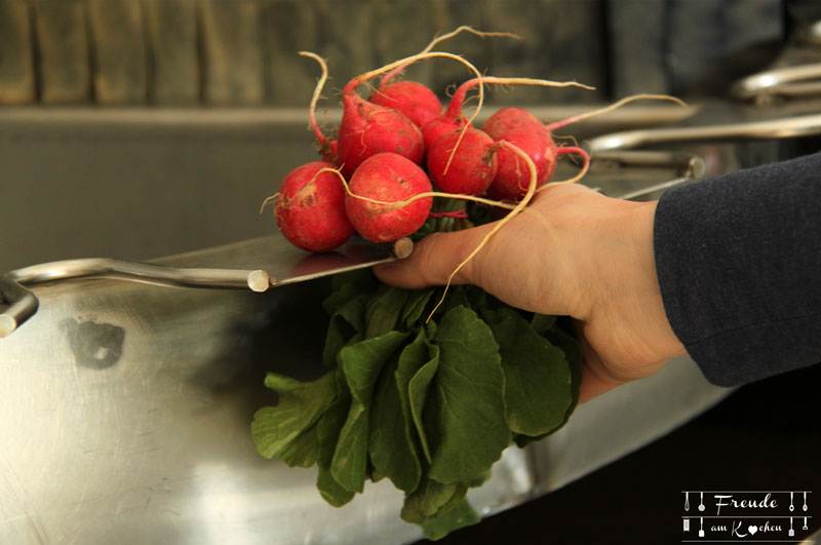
Looking at the radish root seen at 414,197, how wide is it, in centimetres?
0.3 cm
From the camera, how far is the radish root seen at 414,197, in centimetres?
37.9 cm
What is the true length of the red radish seen at 536,146, not its size in pixels, in centimetres?
7.8 cm
